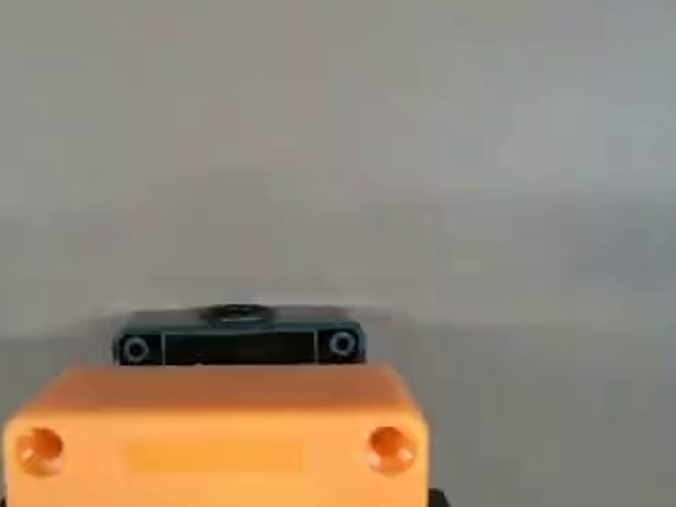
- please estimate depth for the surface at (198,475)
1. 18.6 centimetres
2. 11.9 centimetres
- 2
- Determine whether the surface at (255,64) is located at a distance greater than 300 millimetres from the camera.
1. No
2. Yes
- 1
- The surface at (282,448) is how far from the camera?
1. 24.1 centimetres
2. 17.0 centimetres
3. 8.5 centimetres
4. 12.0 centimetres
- 4
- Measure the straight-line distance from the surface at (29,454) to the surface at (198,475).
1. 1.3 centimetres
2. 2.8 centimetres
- 2
